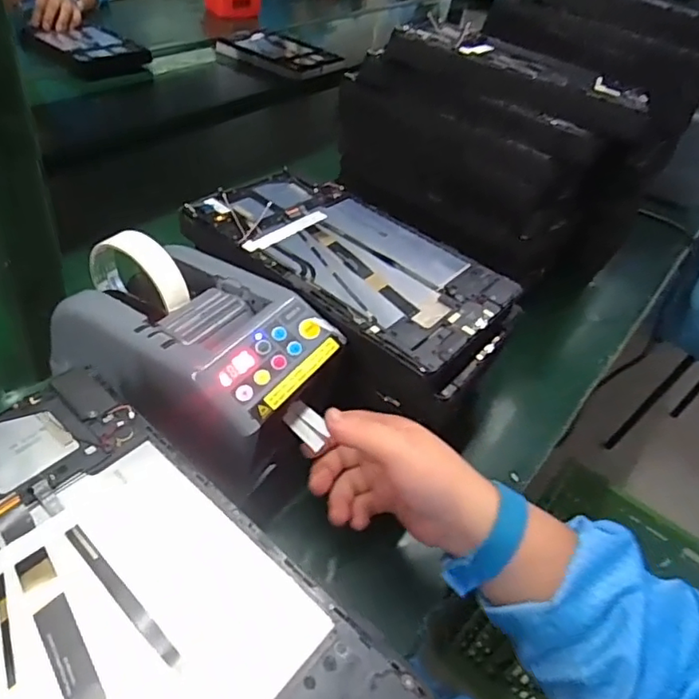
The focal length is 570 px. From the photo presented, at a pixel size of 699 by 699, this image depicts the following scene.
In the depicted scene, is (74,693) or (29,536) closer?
(74,693)

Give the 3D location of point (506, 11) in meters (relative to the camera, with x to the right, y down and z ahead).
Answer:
(0.177, -0.386, 0.647)

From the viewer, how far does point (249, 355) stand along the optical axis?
0.347m

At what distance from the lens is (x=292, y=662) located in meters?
0.230

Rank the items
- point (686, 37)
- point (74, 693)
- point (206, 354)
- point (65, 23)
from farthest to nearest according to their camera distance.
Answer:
point (65, 23), point (686, 37), point (206, 354), point (74, 693)

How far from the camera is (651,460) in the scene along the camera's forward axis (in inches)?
72.49

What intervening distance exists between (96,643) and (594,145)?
1.760ft

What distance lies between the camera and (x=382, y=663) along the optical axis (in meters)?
0.234

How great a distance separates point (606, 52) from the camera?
62.3cm

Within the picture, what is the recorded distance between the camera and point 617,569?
0.342 m

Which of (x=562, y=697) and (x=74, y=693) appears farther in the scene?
(x=562, y=697)

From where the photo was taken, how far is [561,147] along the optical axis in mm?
538

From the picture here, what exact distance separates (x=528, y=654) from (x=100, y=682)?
0.820 feet

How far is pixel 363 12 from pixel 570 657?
2076mm

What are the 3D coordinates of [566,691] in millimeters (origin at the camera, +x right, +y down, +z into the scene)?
(124, 197, 354)

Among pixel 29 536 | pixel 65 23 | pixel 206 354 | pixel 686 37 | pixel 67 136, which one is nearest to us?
pixel 29 536

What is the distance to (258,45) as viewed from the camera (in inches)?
48.33

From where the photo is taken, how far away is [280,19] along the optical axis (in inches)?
65.70

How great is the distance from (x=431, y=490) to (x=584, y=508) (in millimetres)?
1034

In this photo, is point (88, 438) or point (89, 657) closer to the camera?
point (89, 657)

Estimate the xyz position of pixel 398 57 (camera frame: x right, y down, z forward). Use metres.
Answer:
(0.048, -0.290, 0.555)

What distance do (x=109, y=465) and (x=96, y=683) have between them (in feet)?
0.317

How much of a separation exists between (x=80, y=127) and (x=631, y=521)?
2.028 meters
